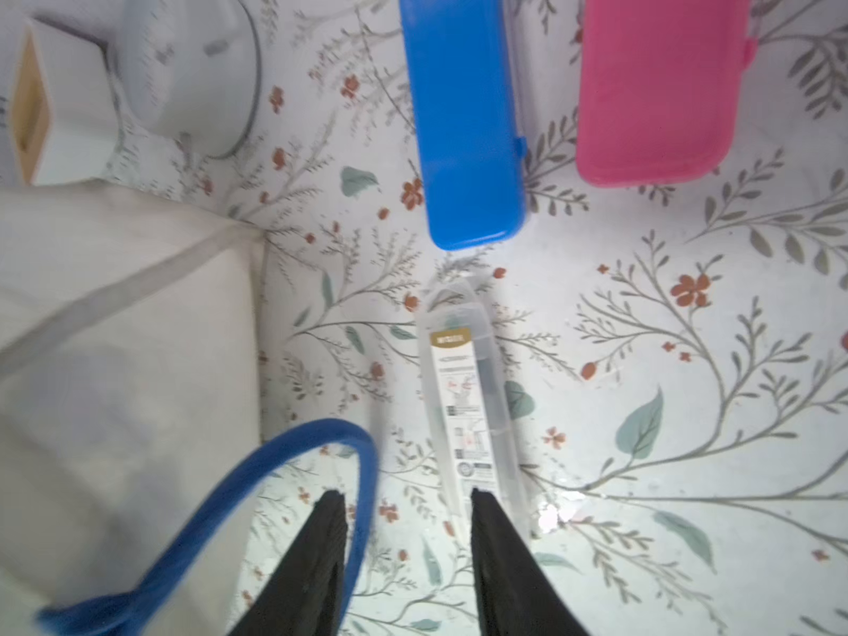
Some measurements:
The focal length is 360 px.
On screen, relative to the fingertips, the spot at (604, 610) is lower.
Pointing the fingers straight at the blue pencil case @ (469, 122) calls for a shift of 2.9 centimeters to the right and 8.8 centimeters up.
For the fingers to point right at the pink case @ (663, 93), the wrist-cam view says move up.
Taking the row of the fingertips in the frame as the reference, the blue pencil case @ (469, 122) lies above it.
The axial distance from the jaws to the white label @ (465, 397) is 8.8 centimeters.
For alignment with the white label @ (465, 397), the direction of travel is right.
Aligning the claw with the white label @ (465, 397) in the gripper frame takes 2.9 centimeters to the right and 3.4 centimeters down.
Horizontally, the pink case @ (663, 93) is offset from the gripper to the right.
